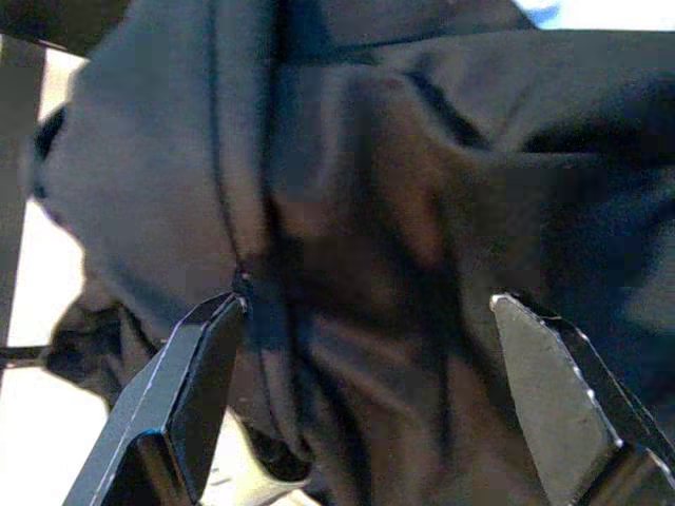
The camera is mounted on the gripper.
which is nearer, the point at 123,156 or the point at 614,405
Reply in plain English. Closer: the point at 614,405
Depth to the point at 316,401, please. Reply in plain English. About 5 inches.
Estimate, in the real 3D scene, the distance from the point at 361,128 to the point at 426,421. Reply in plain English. My estimate is 3 inches.
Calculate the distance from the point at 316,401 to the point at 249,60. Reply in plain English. ~4 inches
